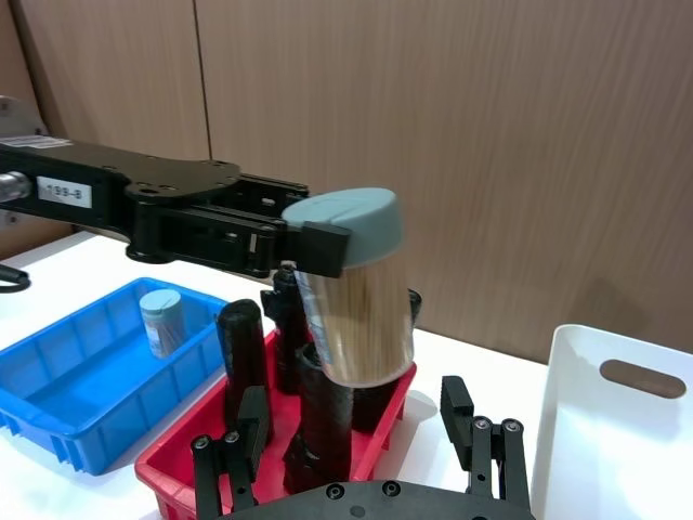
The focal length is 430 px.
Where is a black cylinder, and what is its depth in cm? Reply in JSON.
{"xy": [239, 322], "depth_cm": 37.8}
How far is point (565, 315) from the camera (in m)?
0.554
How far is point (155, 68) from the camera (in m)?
0.677
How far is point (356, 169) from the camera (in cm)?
59.9
